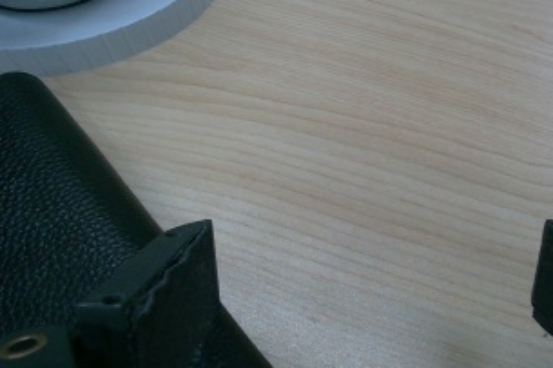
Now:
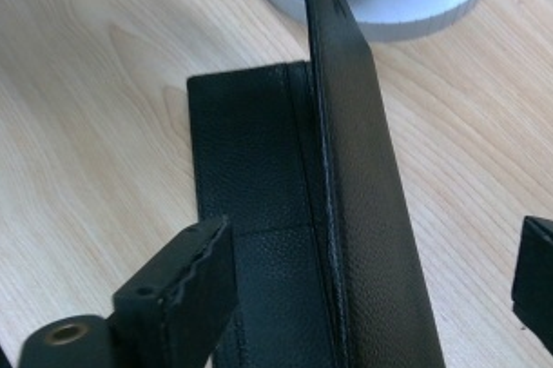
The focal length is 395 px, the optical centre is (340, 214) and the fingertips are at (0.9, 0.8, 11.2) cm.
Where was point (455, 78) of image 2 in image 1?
[218, 61]
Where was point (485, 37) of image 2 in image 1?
[235, 17]
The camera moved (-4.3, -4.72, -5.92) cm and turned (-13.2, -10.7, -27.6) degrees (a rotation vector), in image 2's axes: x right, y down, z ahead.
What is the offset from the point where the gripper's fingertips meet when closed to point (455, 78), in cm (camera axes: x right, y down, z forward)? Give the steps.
In image 1: (218, 61)
Lens distortion: small
Corrected for the turn = (218, 61) rotated by (13.2, 10.7, 27.6) degrees = (398, -76)
Disparity in y = -76 - 78 = -154 px
Pixels from centre = -76 - 214 = -290 px
Depth = (focal length × move down - pixels from centre × move ahead) / disparity = (395 × (-4.72) - (-290) × (-5.92)) / (-154) = (-1864.4 - 1716.8) / (-154) = -3581.2 / (-154) = 23.3 cm
Right of the camera = (x - centre x) × depth / focal length = (455 - 340) × 23.3 / 395 = 6.8 cm
Down from the camera = (y - centre y) × depth / focal length = (78 - 214) × 23.3 / 395 = -8.0 cm
Offset = (right, down, depth) - fingertips = (6.8, -8.0, 23.3) - (0.9, 0.8, 11.2) = (5.9, -8.8, 12.1) cm
Is that point where the fingertips would close? no
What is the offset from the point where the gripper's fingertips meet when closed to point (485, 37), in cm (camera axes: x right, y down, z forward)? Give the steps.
In image 1: (235, 17)
Lens distortion: small
Corrected for the turn = (235, 17) rotated by (13.2, 10.7, 27.6) degrees = (440, -122)
Disparity in y = -122 - 37 = -159 px
Pixels from centre = -122 - 214 = -336 px
Depth = (focal length × move down - pixels from centre × move ahead) / disparity = (395 × (-4.72) - (-336) × (-5.92)) / (-159) = (-1864.4 - 1989.12) / (-159) = -3853.52 / (-159) = 24.2 cm
Right of the camera ≈ 8.9 cm
Down from the camera ≈ -11.0 cm
Offset = (right, down, depth) - fingertips = (8.9, -11.0, 24.2) - (0.9, 0.8, 11.2) = (8.0, -11.8, 13.0) cm
Is that point where the fingertips would close? no
